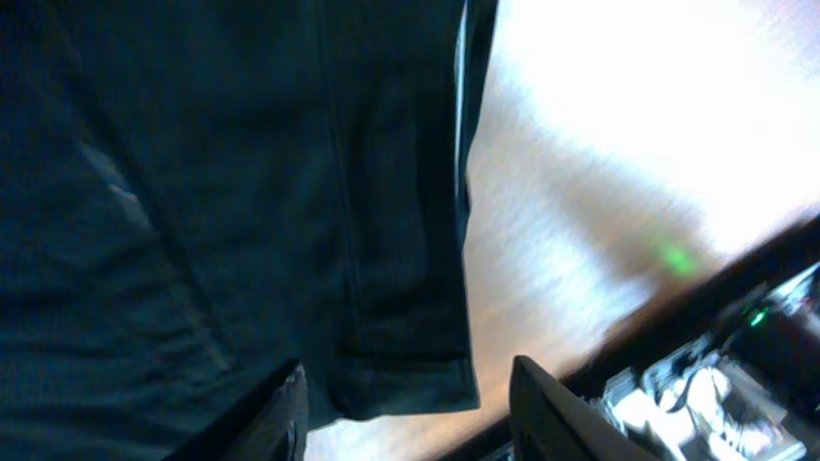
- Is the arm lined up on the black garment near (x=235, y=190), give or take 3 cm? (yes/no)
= No.
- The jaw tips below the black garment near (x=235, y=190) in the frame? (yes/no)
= Yes.
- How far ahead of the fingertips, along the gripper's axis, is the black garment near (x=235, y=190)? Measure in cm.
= 7.9
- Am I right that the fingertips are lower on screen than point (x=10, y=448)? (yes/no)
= No.
